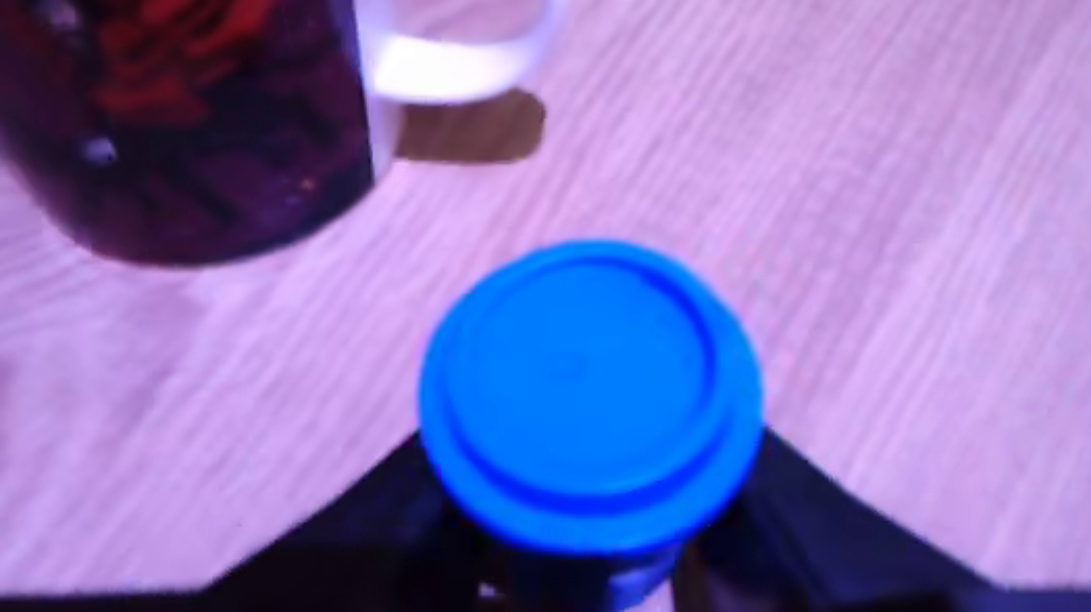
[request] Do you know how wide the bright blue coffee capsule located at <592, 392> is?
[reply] 32 mm
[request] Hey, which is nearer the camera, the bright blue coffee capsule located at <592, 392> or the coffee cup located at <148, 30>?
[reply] the bright blue coffee capsule
